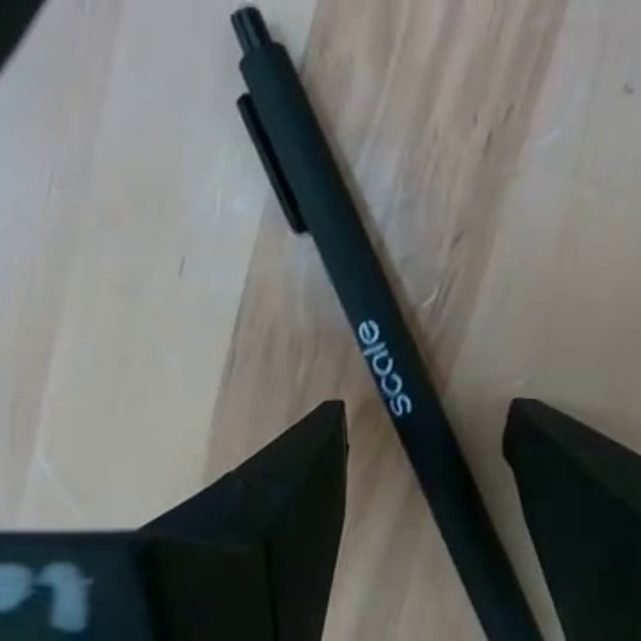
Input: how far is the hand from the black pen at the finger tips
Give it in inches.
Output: 2.4in.
